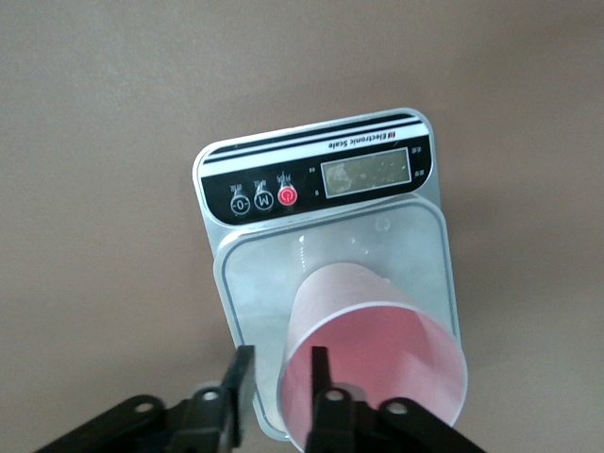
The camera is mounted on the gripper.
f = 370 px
(1) Could you estimate how far the grey kitchen scale at [322, 171] is from the camera?
Solution: 226 mm
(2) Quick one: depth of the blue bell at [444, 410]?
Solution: not in view
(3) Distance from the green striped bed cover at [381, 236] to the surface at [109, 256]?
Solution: not in view
